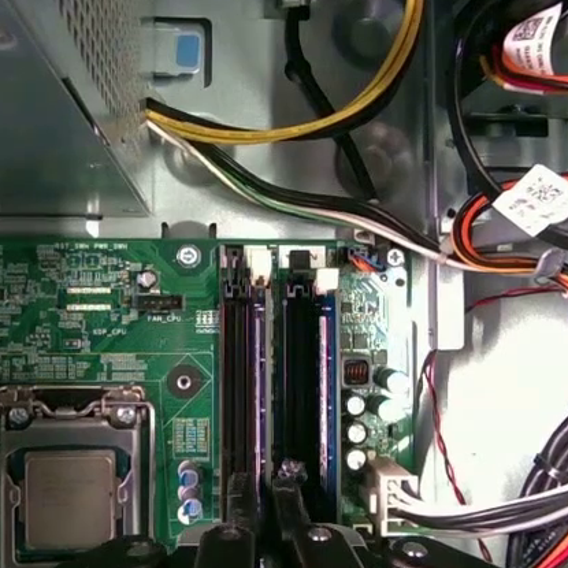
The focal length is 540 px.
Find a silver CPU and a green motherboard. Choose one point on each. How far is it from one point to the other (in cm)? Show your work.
Silver CPU: at (77, 496), depth ≈ 18.0 cm
Green motherboard: at (2, 307), depth ≈ 18.6 cm
Gap in the image plane ≈ 6.8 cm
Depth gap = 18.6 − 18.0 = 0.6 cm
Straight-line distance = √(gap in the image plane² + depth gap²) = √(6.8² + 0.6²) = 6.8 cm
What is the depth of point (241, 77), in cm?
20.3
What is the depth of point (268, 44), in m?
0.20
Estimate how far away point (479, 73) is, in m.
0.17
